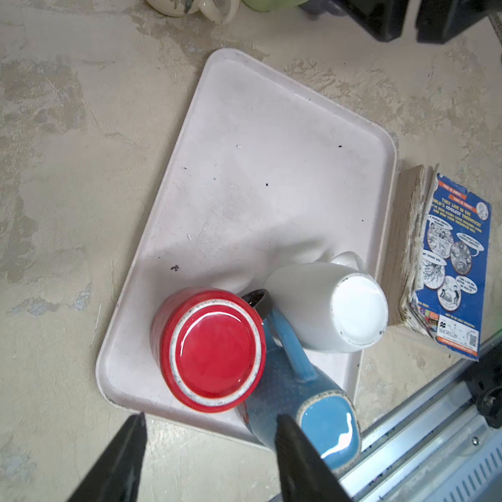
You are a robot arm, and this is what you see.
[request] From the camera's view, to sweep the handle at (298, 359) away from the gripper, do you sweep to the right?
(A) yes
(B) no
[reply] A
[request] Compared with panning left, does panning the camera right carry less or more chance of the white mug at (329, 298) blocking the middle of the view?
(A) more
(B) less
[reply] A
